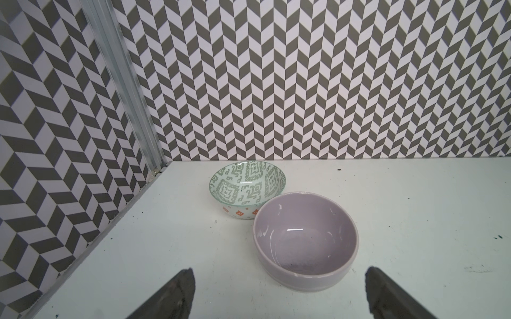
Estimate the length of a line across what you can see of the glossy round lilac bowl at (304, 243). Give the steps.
Actual size ≈ 11.6 cm
Edges: (282, 283), (325, 197)
Size in pixels = √((325 - 282)² + (283 - 197)²) = 96 px
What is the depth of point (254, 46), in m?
0.370
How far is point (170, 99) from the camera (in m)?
0.413
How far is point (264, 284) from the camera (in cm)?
21.5
